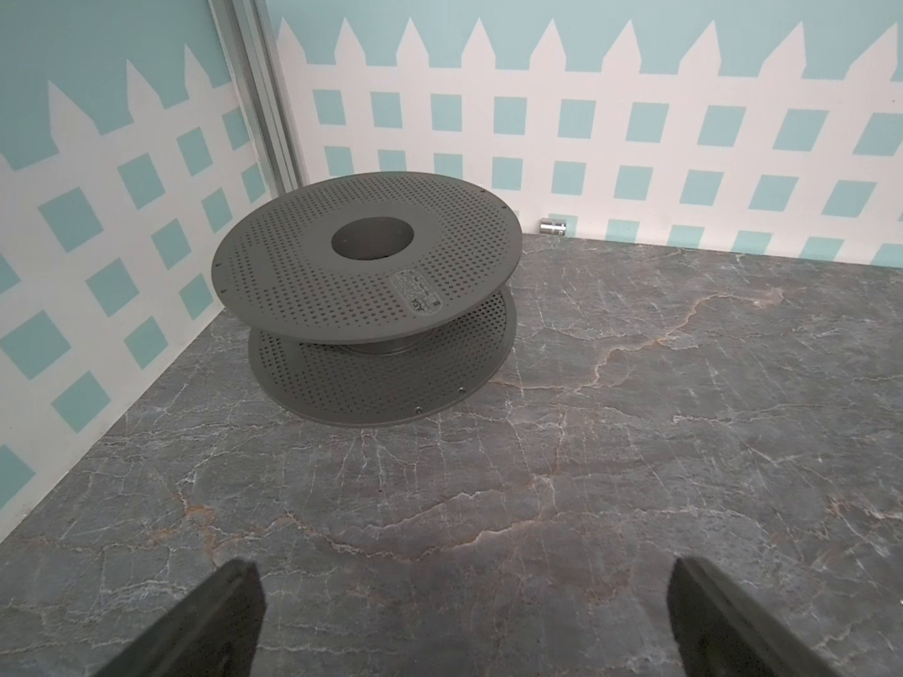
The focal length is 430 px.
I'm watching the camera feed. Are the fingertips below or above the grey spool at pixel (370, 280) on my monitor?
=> In the frame, the fingertips are below the grey spool at pixel (370, 280).
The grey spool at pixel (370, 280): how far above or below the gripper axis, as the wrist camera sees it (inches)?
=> Moving 0.2 inches up aligns it.
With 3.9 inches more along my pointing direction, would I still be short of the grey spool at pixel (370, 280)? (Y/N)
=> Y
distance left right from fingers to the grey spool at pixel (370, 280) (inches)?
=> That's 2.0 inches left.
